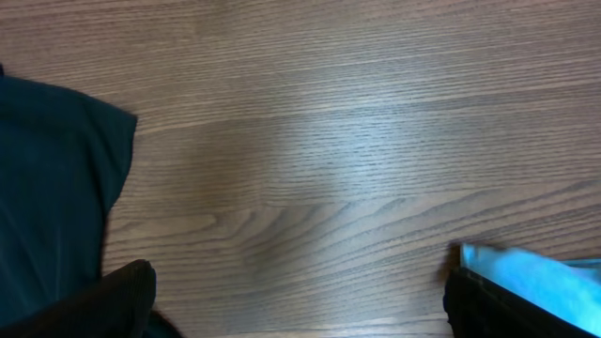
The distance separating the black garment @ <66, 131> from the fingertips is 0.297 m.
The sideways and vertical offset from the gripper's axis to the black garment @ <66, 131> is 0.220 m left and 0.021 m down.
